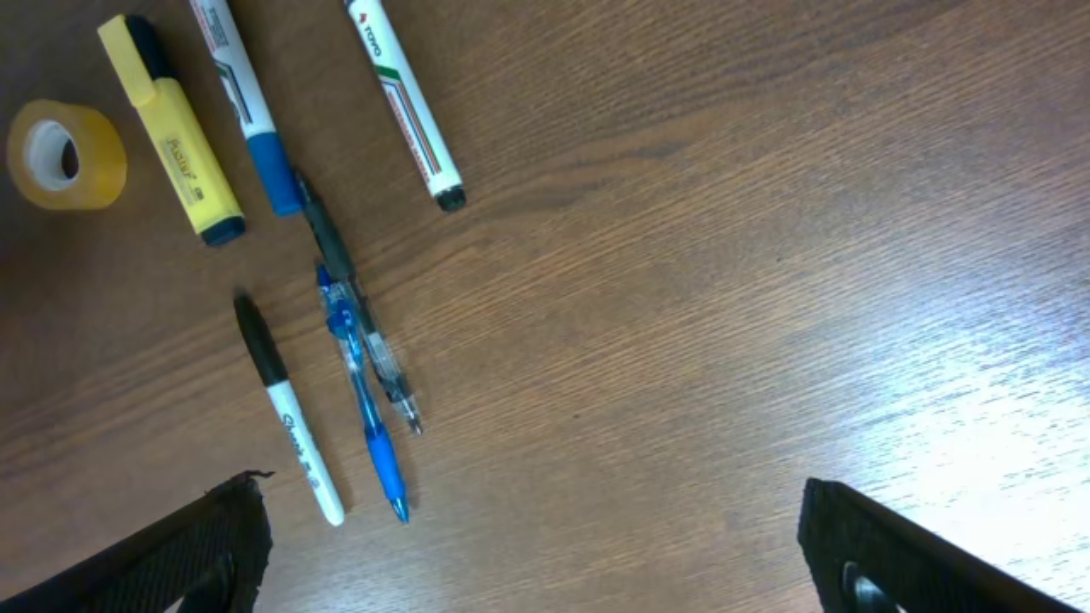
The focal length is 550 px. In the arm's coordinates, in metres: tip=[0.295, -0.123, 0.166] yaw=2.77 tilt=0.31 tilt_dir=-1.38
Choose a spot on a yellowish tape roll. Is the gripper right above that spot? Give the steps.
Yellowish tape roll: pixel (65, 154)
Going straight down, the gripper lands at: (604, 318)
Offset right in the image ≈ -0.292 m
Offset up in the image ≈ 0.079 m
Image right, in the arm's axes = (cos(yaw), sin(yaw)) = (cos(2.77), sin(2.77)) = (-0.932, 0.363)
Image up, in the arm's axes = (-sin(yaw), cos(yaw)) = (-0.363, -0.932)
Move = offset right × image right + offset up × image up = -0.292 × (-0.932, 0.363) + 0.079 × (-0.363, -0.932) = (0.243, -0.180) m
Goal = tip + move = (0.295, -0.123) + (0.243, -0.180) = (0.538, -0.303) m
Distance to move = √(0.243² + (-0.180)²) = 0.302 m
Lined up (within 0.02 m)? 0.302 ≥ 0.02, so no
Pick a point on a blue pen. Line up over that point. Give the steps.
Blue pen: pixel (343, 320)
Going straight down, the gripper lands at: (604, 318)
Offset right in the image ≈ -0.132 m
Offset up in the image ≈ -0.005 m
Image right, in the arm's axes = (cos(yaw), sin(yaw)) = (cos(2.77), sin(2.77)) = (-0.932, 0.363)
Image up, in the arm's axes = (-sin(yaw), cos(yaw)) = (-0.363, -0.932)
Move = offset right × image right + offset up × image up = -0.132 × (-0.932, 0.363) + (-0.005) × (-0.363, -0.932) = (0.125, -0.043) m
Goal = tip + move = (0.295, -0.123) + (0.125, -0.043) = (0.420, -0.166) m
Distance to move = √(0.125² + (-0.043)²) = 0.132 m
Lined up to begin with (within 0.02 m)? 0.132 ≥ 0.02, so no
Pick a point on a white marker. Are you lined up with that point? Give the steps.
White marker: pixel (251, 322)
Going straight down, the gripper lands at: (604, 318)
Offset right in the image ≈ -0.188 m
Offset up in the image ≈ -0.009 m
Image right, in the arm's axes = (cos(yaw), sin(yaw)) = (cos(2.77), sin(2.77)) = (-0.932, 0.363)
Image up, in the arm's axes = (-sin(yaw), cos(yaw)) = (-0.363, -0.932)
Move = offset right × image right + offset up × image up = -0.188 × (-0.932, 0.363) + (-0.009) × (-0.363, -0.932) = (0.178, -0.060) m
Goal = tip + move = (0.295, -0.123) + (0.178, -0.060) = (0.473, -0.183) m
Distance to move = √(0.178² + (-0.060)²) = 0.188 m
Lined up (within 0.02 m)? 0.188 ≥ 0.02, so no
